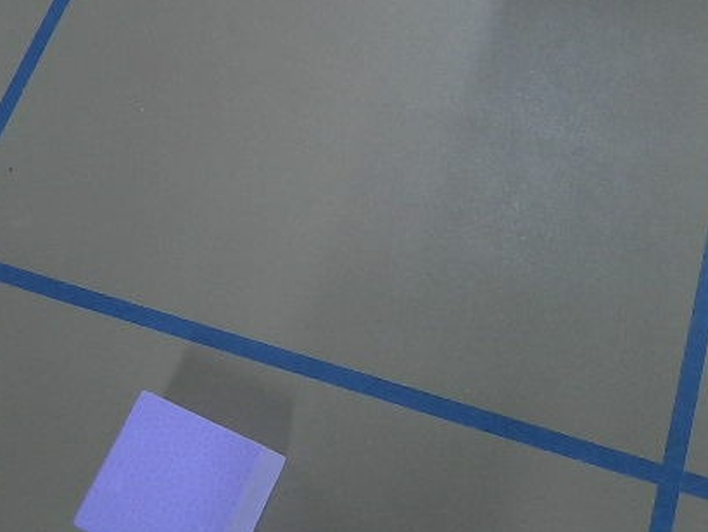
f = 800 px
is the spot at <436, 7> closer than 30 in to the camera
Yes
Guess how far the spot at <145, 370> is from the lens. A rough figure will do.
Approx. 42 cm
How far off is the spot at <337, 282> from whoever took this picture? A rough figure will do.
Approx. 42 cm
